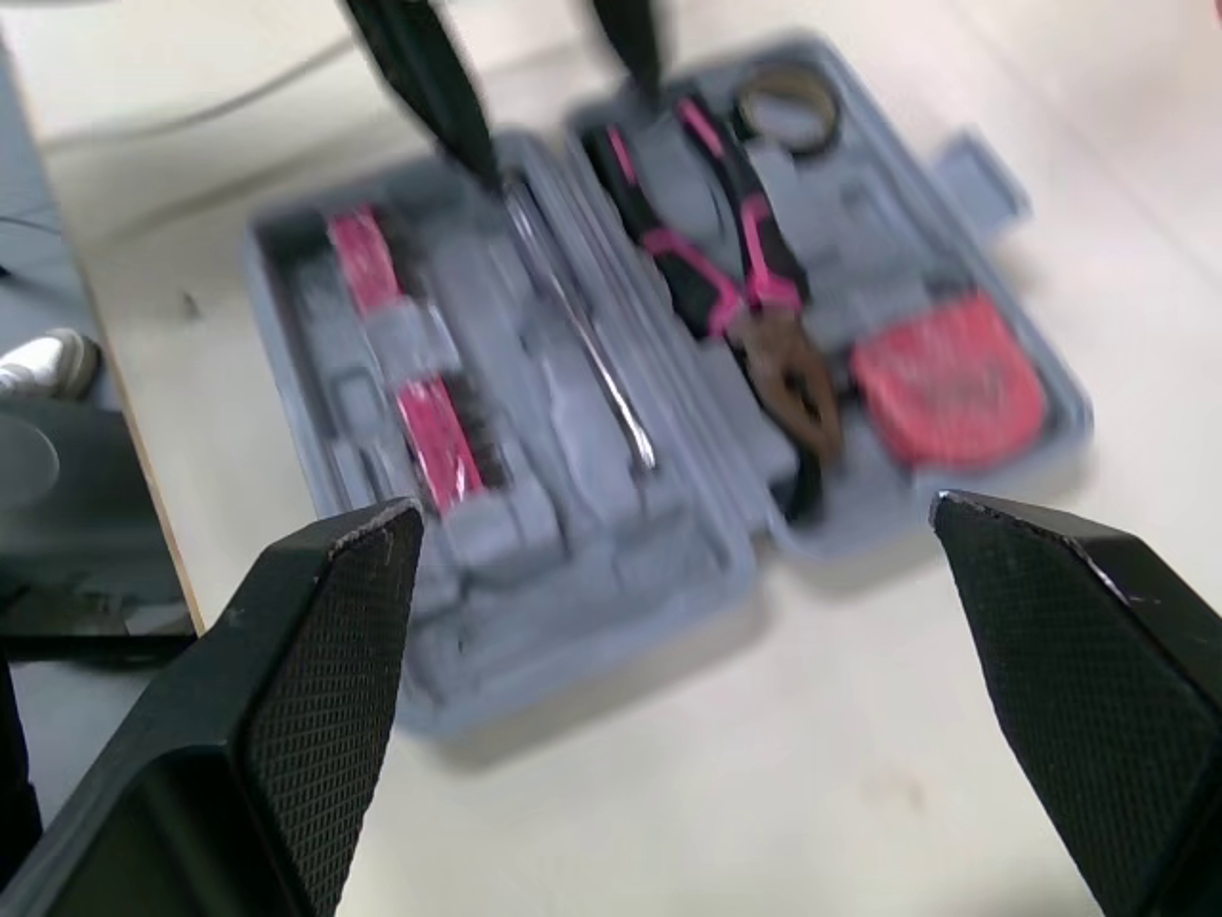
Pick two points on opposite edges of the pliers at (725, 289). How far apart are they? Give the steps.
True span ≈ 4.7 cm
Edges: (678, 314), (793, 254)
Span in the image = √((793 - 678)² + (314 - 254)²) = 130 px
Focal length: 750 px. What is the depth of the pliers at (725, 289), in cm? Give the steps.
Depth = focal length × true span / span in the image = 750 × 4.7 / 130 = 27.1 cm
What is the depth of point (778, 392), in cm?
25.2
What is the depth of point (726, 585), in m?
0.226
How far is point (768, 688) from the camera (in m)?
0.228
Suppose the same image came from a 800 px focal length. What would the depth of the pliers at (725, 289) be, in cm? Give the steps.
Depth = focal length × true span / span in the image = 800 × 4.7 / 130 = 28.9 cm
